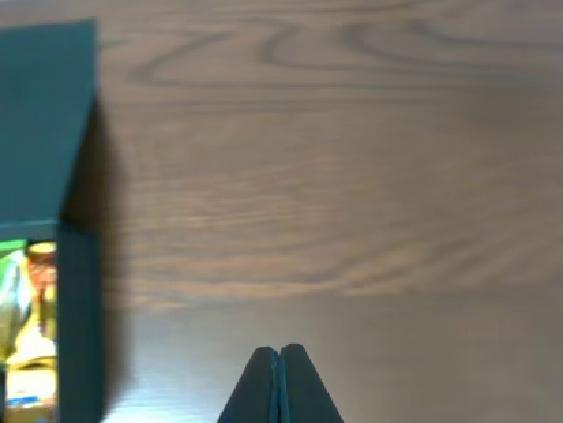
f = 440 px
distance from the spot at [188, 175] to the spot at [554, 81]? Answer in mm.

Measured in 3D, the distance from the spot at [188, 175] to the spot at [554, 81] is 395 mm.

Could you estimate how far the spot at [12, 386] is from the camera? Answer in mm.

Seen from the camera, the spot at [12, 386] lies at a depth of 386 mm.

Depth ordering question: the spot at [10, 324] in front of the spot at [554, 81] relative to the camera?

Yes

How far are the spot at [12, 386] and the spot at [319, 393] from each other? Answer in mm.

A straight line from the spot at [12, 386] to the spot at [319, 393] would be 420 mm long.

Which of the spot at [319, 393] and the spot at [420, 88] is at the greater distance from the camera?

Of the spot at [319, 393] and the spot at [420, 88], the camera is farther from the spot at [420, 88].

Estimate the camera's range to the spot at [188, 175]. Answer in mm.

The estimated depth of the spot at [188, 175] from the camera is 451 mm.

depth of the spot at [500, 83]
Answer in mm.

The range from the camera to the spot at [500, 83] is 469 mm.

